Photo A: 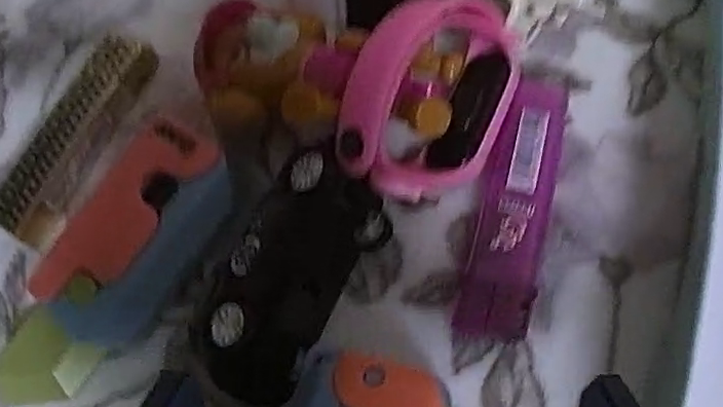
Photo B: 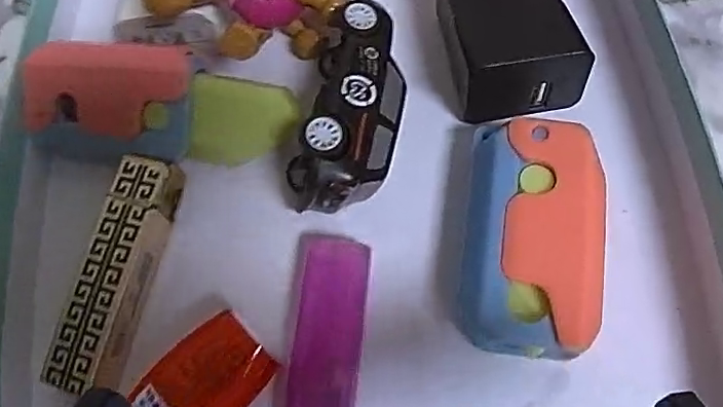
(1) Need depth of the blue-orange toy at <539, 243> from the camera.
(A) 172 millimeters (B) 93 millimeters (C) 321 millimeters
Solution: (A)
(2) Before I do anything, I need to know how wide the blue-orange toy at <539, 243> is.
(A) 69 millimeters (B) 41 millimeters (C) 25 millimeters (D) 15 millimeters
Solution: (B)
